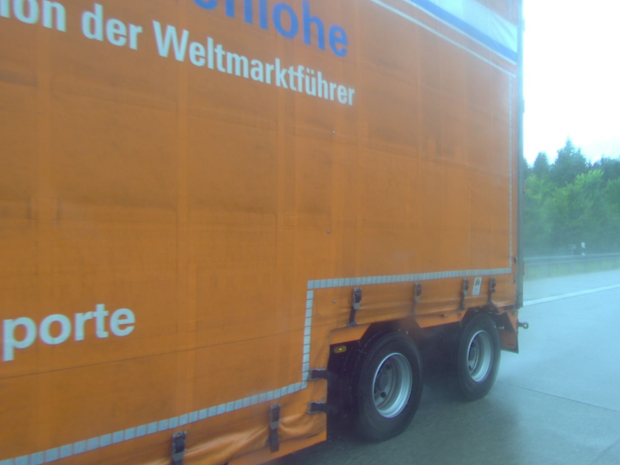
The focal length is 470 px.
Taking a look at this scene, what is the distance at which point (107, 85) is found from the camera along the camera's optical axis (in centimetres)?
214

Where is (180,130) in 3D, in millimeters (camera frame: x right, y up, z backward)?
(-643, 490, -2345)

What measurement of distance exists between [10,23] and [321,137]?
167 cm

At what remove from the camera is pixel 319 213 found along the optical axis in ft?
9.60

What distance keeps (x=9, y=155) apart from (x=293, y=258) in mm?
1506

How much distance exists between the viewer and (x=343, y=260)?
3.04m

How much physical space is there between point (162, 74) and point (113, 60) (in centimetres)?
23

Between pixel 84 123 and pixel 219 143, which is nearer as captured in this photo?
pixel 84 123

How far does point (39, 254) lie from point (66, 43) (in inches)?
34.3

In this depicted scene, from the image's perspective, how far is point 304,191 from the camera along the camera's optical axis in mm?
2875

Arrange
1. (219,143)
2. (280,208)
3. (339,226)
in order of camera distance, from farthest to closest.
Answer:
(339,226), (280,208), (219,143)

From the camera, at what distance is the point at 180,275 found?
2324 mm

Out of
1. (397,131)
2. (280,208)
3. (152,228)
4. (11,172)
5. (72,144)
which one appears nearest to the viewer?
(11,172)

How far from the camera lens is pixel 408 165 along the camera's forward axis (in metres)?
3.49

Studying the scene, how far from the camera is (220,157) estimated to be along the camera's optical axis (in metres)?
2.50

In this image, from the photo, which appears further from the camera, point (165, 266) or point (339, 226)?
point (339, 226)

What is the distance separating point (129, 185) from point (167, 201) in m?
0.19

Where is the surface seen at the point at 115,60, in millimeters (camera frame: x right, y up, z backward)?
(-880, 753, -2139)

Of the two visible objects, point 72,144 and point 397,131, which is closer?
point 72,144

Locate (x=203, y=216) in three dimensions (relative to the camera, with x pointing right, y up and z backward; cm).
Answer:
(-54, 8, -241)

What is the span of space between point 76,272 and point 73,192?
338mm

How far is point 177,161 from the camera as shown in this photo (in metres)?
2.35

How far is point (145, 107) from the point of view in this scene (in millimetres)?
2239
